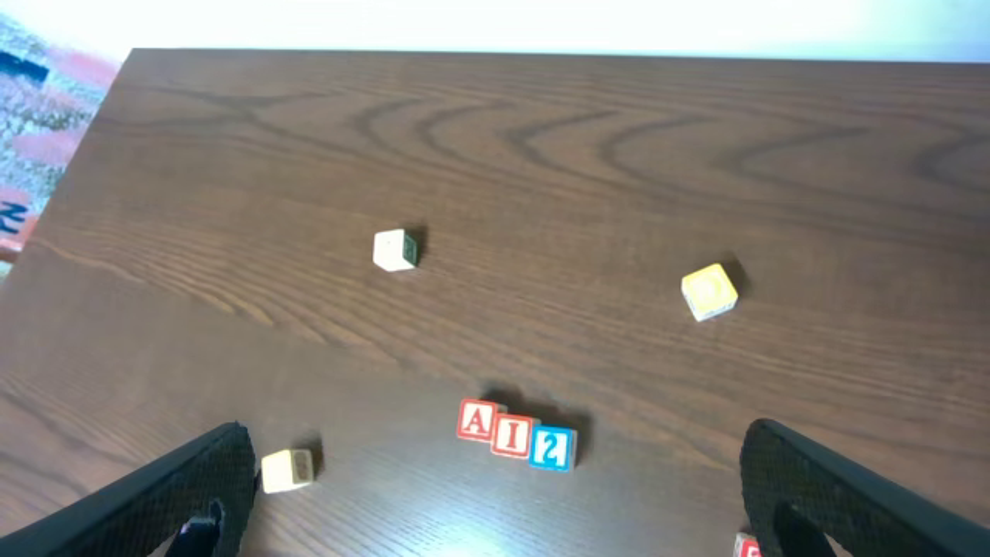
Query: Determine the left-right offset of the block located at (706, 287) from the fingertips. [mm]
Result: right 158
Query: Am I, at my fingertips, closer than 200 mm to the red-bordered white cube located at (514, 426)?
Result: no
Query: How far forward, along the gripper's axis, is the block located at (706, 287) from the tips of the jaws (mm)?
Result: 264
